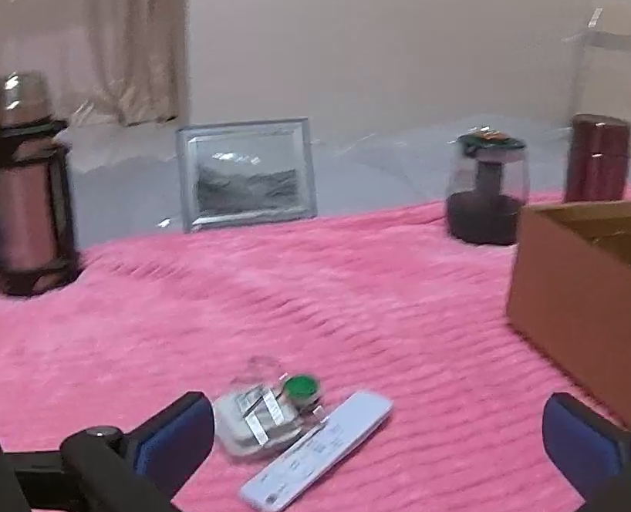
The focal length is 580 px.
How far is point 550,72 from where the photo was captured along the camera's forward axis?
1.686 m

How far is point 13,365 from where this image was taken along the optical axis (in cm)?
54.6

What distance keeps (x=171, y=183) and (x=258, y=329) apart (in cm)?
63.1

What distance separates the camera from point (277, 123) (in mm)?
955

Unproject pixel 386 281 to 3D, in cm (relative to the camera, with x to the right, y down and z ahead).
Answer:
(8.7, 3.1, 70.4)

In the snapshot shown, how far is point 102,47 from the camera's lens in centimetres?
192.6

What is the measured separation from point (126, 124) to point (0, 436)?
1.747m

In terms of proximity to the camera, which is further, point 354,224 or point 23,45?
point 23,45

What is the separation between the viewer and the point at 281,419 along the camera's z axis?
1.462 ft

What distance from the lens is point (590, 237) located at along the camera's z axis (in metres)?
0.585

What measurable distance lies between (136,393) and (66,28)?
183.6 cm

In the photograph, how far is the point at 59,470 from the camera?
0.279 feet

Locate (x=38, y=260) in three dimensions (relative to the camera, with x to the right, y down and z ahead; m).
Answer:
(-0.372, 0.005, 0.712)

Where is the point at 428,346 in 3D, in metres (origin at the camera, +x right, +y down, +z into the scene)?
(0.112, 0.091, 0.566)

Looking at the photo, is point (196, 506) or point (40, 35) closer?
point (196, 506)

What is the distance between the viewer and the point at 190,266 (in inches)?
28.62

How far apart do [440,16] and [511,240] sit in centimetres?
96.5

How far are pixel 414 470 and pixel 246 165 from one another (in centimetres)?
64.3

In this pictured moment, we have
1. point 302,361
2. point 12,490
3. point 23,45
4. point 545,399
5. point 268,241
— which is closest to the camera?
point 12,490

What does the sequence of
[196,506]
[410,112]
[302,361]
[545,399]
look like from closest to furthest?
[196,506] → [545,399] → [302,361] → [410,112]

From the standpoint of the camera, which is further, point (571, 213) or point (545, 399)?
point (571, 213)

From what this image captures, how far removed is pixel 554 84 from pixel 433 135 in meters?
0.530

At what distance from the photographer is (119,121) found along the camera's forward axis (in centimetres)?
202.4
